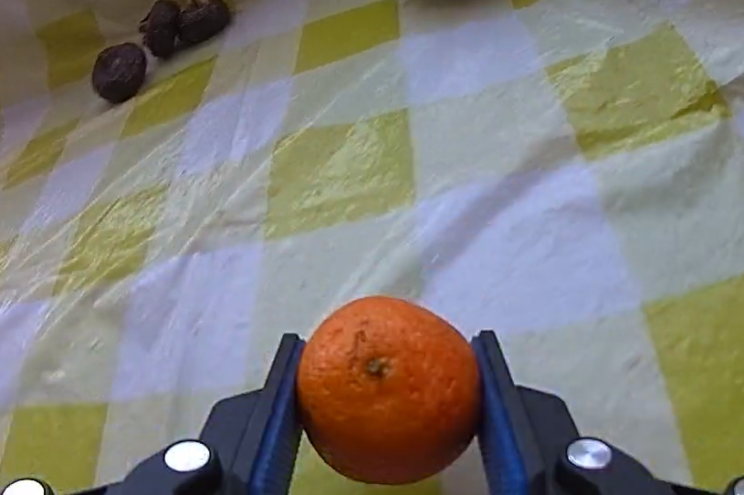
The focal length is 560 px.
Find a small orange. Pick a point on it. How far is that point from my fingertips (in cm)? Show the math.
Where the fingertips would meet: pixel (395, 368), depth ≈ 12.9 cm
Small orange: pixel (385, 376), depth ≈ 9.5 cm
Ahead = object depth - fingertip depth = 9.5 - 12.9 = -3.4 cm
Right of the fingertips ≈ -0.2 cm
Down from the fingertips ≈ -0.8 cm
Total distance = √(ahead² + right² + down²) = √((-3.4)² + (-0.2)² + (-0.8)²) = 3.5 cm
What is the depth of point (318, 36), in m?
0.294
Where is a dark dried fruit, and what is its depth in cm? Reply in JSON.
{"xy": [117, 79], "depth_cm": 32.1}
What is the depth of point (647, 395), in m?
0.119
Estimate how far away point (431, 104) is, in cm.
22.0
